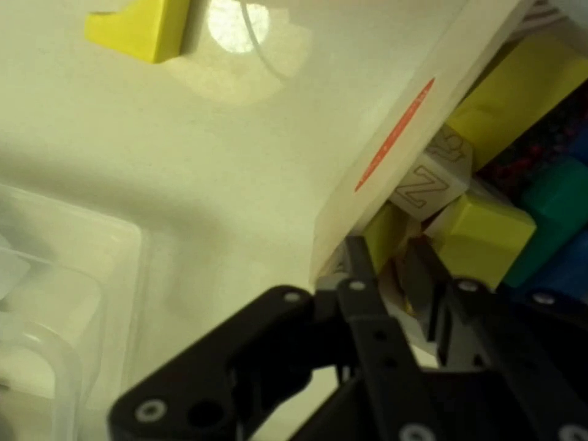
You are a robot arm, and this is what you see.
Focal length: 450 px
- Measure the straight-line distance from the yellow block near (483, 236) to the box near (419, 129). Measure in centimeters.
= 5
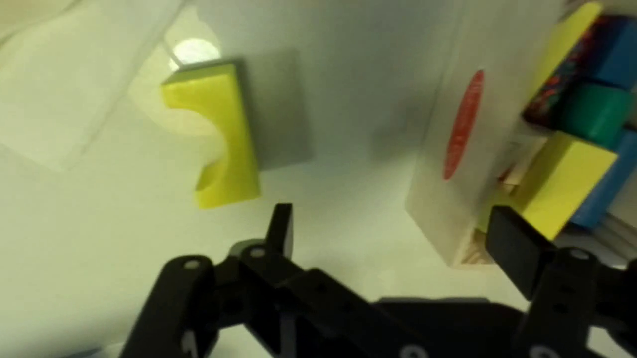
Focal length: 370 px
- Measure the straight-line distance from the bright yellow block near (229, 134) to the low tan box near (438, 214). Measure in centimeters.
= 12
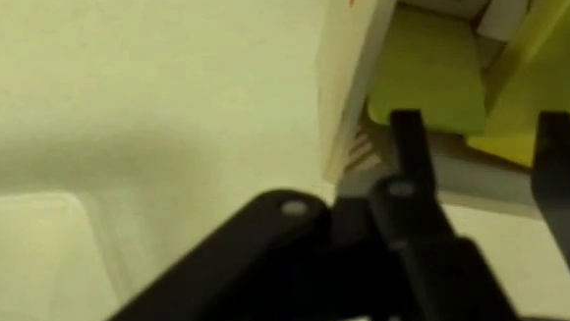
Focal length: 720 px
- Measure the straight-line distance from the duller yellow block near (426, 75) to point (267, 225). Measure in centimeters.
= 8
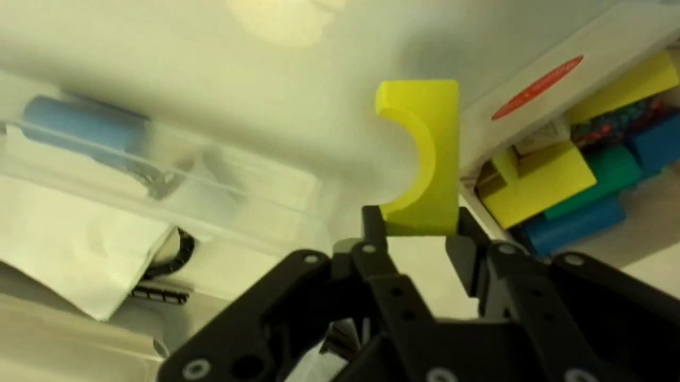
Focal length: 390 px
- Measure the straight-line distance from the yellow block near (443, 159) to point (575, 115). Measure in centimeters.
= 13
